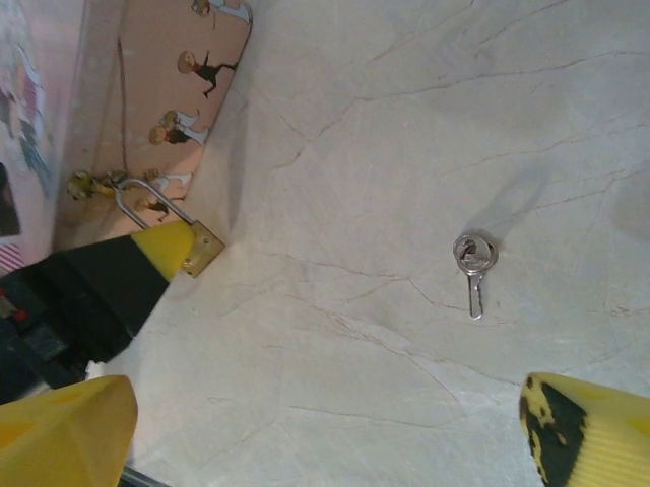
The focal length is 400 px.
nearest to cam (the surface at x=364, y=220|the surface at x=470, y=187): The surface at x=470, y=187.
camera-to-surface at x=54, y=46 distance: 20.1 cm.
the tiny thin silvery-grey metal key near x=472, y=268 ↔ the surface at x=389, y=319 distance: 4.9 cm.
the tiny thin silvery-grey metal key near x=472, y=268 depth value: 15.9 cm.
viewer distance to the surface at x=433, y=193: 16.7 cm.
